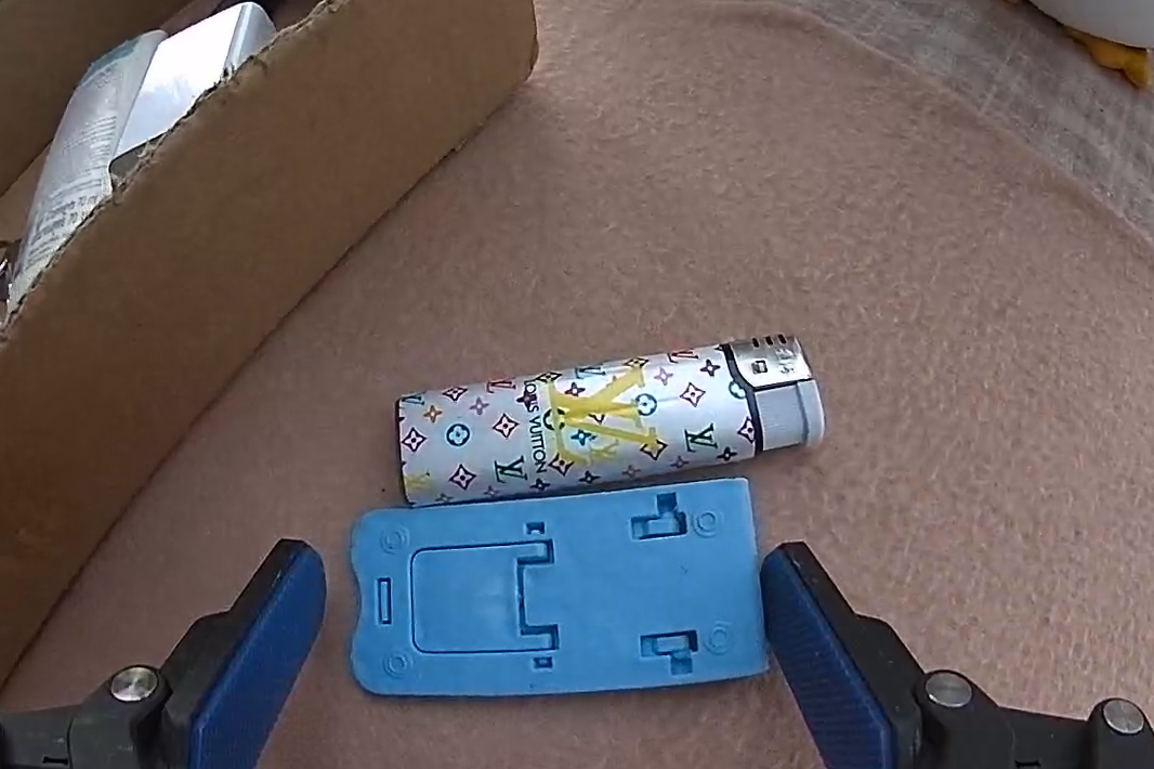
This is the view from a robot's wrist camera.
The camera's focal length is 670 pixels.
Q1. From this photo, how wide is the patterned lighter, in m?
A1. 0.023 metres

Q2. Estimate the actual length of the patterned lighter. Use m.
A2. 0.082 metres

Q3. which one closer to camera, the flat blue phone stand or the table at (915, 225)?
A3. The flat blue phone stand

